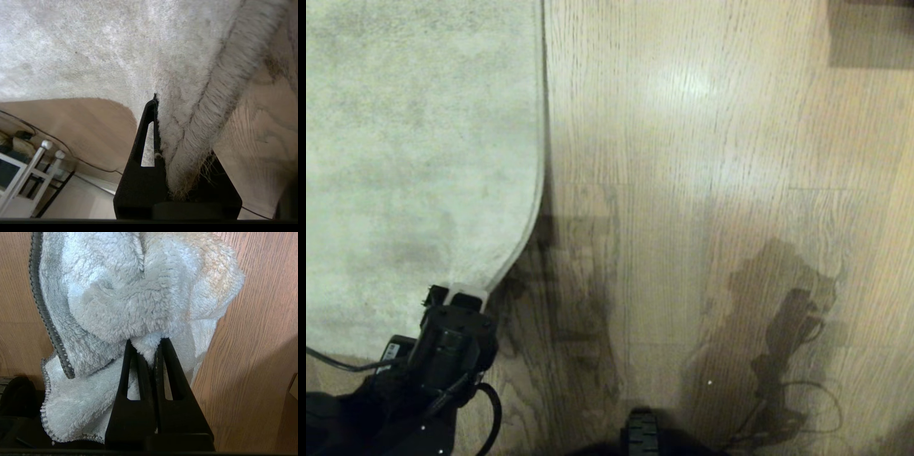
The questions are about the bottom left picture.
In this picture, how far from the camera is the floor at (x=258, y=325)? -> Approximately 0.465 m
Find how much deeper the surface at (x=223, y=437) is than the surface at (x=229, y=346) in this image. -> Approximately 0.120 m
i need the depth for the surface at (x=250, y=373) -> Approximately 0.518 m
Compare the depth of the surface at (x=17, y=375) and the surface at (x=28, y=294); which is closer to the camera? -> The surface at (x=28, y=294)
